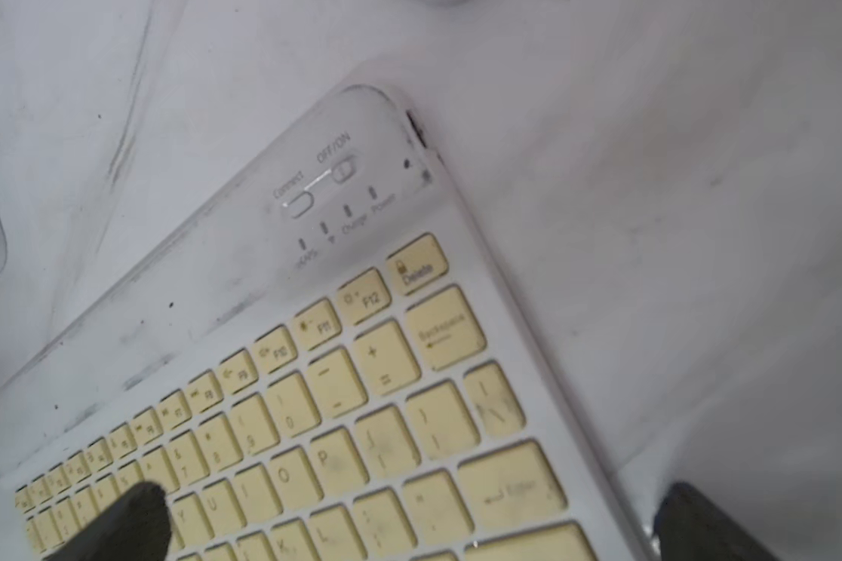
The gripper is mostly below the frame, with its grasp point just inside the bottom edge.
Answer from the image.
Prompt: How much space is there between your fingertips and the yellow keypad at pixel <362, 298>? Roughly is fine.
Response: Approx. 5 centimetres.

